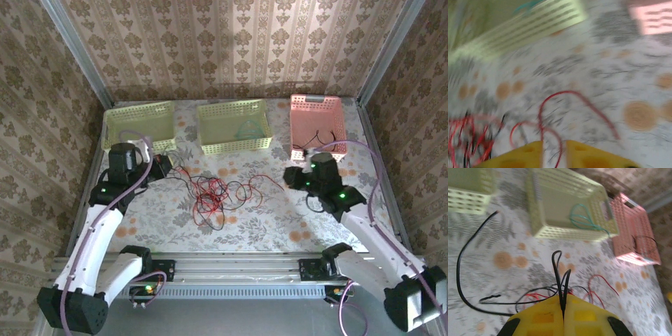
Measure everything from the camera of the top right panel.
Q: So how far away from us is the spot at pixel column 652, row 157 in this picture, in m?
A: Somewhere near 0.203 meters.
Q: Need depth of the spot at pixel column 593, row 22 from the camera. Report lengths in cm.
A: It's 29.4 centimeters away.
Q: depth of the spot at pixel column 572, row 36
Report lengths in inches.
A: Somewhere near 12.1 inches.
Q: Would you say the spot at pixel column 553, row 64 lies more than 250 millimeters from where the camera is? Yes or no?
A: yes
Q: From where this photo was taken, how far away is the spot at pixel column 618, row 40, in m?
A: That's 0.263 meters.
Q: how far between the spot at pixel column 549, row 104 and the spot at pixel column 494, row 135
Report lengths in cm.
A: ~13.6 centimeters
